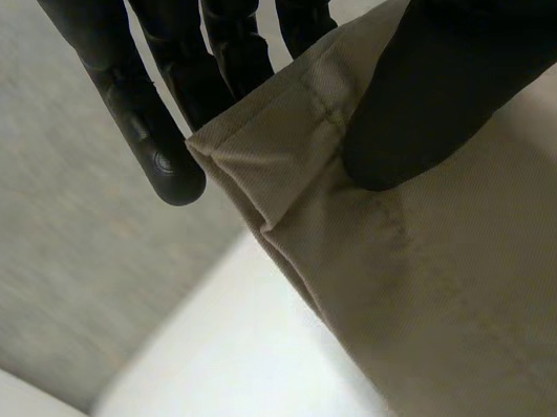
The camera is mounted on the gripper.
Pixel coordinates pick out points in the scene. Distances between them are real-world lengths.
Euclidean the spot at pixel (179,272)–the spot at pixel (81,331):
6.5 inches
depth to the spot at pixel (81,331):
24.4 inches
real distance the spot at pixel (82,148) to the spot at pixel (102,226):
4.5 inches
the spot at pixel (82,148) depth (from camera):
22.4 inches
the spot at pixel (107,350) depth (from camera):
25.1 inches
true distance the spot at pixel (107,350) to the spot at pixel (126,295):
3.6 inches
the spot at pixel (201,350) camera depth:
20.4 inches
